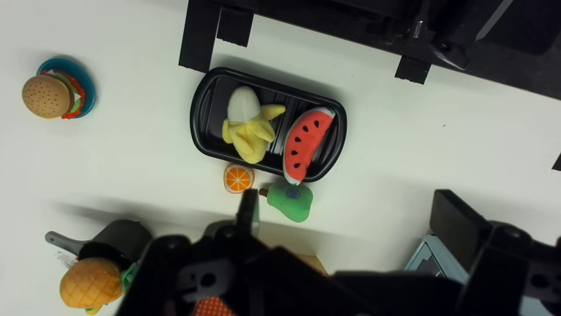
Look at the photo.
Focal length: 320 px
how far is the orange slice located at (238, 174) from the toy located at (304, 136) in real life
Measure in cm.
13.4 cm

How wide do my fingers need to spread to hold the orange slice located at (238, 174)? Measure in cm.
5.3 cm

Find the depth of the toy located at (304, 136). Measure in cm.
51.7 cm

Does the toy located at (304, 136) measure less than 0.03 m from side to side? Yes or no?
no

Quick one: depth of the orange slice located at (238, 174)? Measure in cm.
55.6 cm

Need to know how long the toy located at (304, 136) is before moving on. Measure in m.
0.128 m

